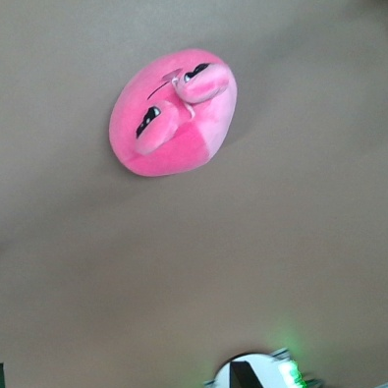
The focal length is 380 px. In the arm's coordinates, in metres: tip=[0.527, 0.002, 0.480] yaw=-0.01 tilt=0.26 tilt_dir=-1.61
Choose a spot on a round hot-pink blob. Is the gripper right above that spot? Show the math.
Round hot-pink blob: at (173, 114)
Going straight down, the gripper lands at: (133, 166)
Offset right in the picture ~ 0.046 m
Offset up in the picture ~ 0.078 m
Picture right, in the arm's axes = (cos(yaw), sin(yaw)) = (cos(-0.01), sin(-0.01)) = (1.000, -0.010)
Picture up, in the arm's axes = (-sin(yaw), cos(yaw)) = (0.010, 1.000)
Move = offset right * picture right + offset up * picture up = 0.046 * (1.000, -0.010) + 0.078 * (0.010, 1.000) = (0.047, 0.078) m
Goal = tip + move = (0.527, 0.002) + (0.047, 0.078) = (0.574, 0.080) m
Distance to move = sqrt(0.047**2 + 0.078**2) = 0.091 m
Lined up (within 0.02 m)? 0.091 >= 0.02, so no
